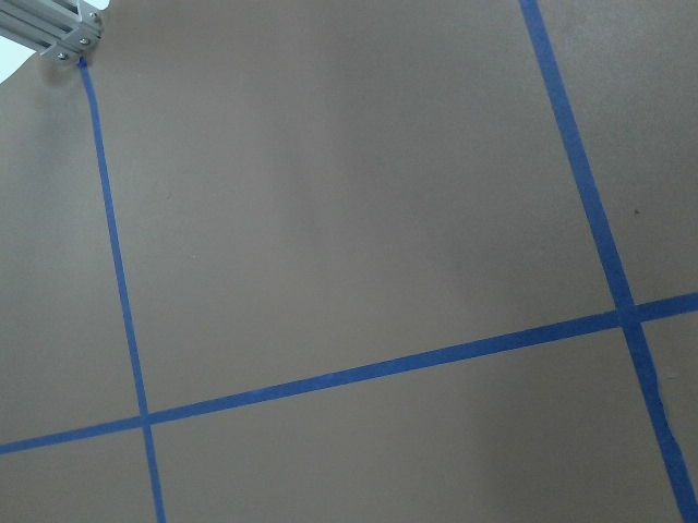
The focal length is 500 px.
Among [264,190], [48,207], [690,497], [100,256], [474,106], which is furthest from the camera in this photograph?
[48,207]

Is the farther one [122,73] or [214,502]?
[122,73]

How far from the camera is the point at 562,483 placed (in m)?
0.303

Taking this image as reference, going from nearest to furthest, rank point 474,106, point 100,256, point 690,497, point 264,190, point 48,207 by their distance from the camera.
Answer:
point 690,497 → point 474,106 → point 264,190 → point 100,256 → point 48,207

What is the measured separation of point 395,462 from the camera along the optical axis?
34.9 centimetres

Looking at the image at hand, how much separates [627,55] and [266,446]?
0.368 metres

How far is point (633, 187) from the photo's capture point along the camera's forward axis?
0.296 meters

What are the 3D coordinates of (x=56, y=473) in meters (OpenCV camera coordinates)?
(-0.291, 0.213, 0.498)

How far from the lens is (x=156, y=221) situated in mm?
457

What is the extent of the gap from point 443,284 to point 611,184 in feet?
0.390

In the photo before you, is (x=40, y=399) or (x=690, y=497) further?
(x=40, y=399)

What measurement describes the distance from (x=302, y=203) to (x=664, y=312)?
9.93 inches

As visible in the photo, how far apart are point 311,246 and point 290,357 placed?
0.088 m

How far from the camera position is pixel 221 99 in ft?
1.417

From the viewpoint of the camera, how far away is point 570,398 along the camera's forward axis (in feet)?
0.998

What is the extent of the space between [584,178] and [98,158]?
0.435 meters

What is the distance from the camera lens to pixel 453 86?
346 mm

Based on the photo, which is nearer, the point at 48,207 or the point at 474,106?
the point at 474,106

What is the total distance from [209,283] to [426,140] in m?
0.215

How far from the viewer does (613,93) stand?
0.303 m

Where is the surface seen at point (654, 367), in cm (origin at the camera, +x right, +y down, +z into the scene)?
(17.4, 6.2, 28.6)

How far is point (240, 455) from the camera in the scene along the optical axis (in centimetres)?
40.5

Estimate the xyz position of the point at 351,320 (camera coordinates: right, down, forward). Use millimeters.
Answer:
(2, 45, 369)
